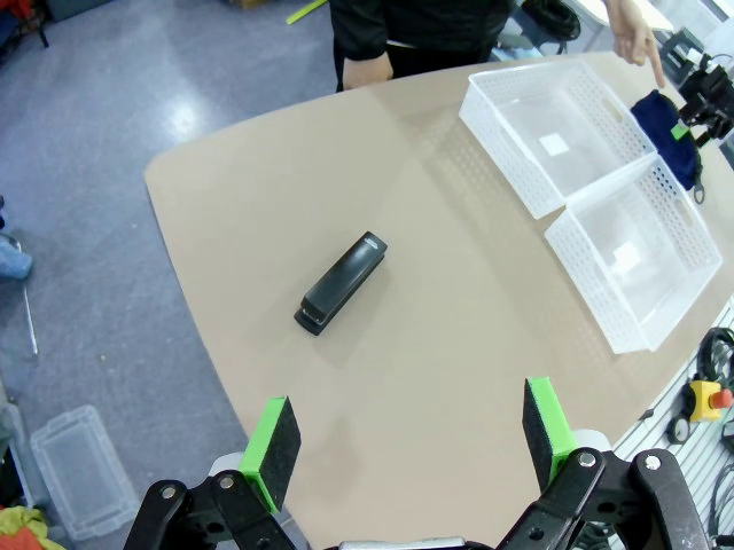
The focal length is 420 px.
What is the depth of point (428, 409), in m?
0.421
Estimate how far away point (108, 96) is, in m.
1.549
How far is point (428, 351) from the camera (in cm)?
44.3
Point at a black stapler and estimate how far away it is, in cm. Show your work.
Pixel: (341, 283)
Opposite edges: (302, 325), (377, 237)
Size in the image = sqrt((377 - 302)**2 + (325 - 237)**2) = 116 px
Real size ~ 11.9 cm
Depth = focal length * real size / size in the image = 420 * 11.9 / 116 = 43.1 cm
